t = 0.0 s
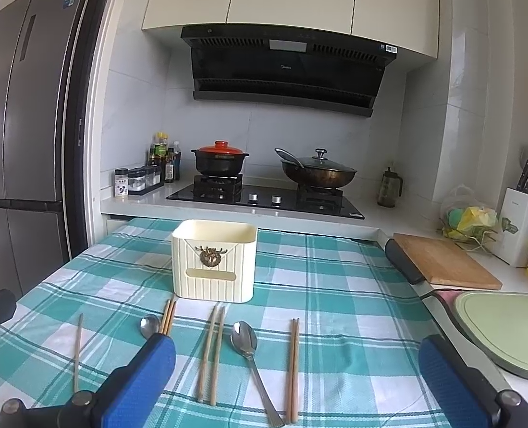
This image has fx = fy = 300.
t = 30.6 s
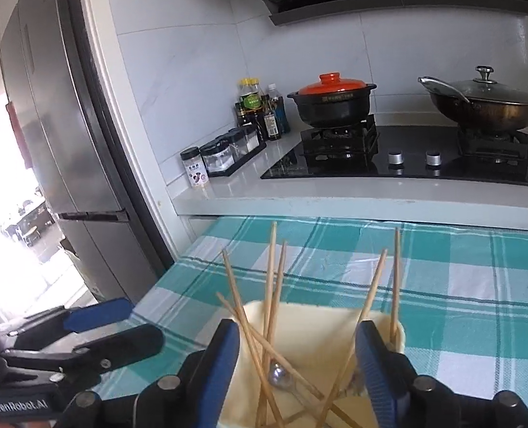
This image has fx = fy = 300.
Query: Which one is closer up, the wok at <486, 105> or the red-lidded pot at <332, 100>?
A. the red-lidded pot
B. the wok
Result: B.
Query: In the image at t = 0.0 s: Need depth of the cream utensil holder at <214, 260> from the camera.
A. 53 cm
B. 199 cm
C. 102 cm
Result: A.
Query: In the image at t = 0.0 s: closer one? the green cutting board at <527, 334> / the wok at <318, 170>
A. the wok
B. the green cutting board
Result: B.
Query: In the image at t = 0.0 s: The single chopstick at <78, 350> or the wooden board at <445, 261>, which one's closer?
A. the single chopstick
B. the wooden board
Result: A.
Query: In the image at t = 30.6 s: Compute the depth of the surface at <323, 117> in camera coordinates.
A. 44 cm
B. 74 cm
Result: B.
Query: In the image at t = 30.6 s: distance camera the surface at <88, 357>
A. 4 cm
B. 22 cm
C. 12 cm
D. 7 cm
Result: C.
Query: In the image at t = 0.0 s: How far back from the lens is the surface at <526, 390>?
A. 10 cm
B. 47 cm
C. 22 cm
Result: C.
